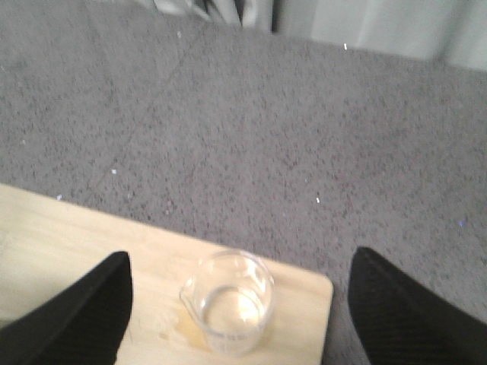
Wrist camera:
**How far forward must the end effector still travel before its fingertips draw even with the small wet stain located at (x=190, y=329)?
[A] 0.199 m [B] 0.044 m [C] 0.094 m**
C

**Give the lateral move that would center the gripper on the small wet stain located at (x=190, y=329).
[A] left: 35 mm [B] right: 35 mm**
A

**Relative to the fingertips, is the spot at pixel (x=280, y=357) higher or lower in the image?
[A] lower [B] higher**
A

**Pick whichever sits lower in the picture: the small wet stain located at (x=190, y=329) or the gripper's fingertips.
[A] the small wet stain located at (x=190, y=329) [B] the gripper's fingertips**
A

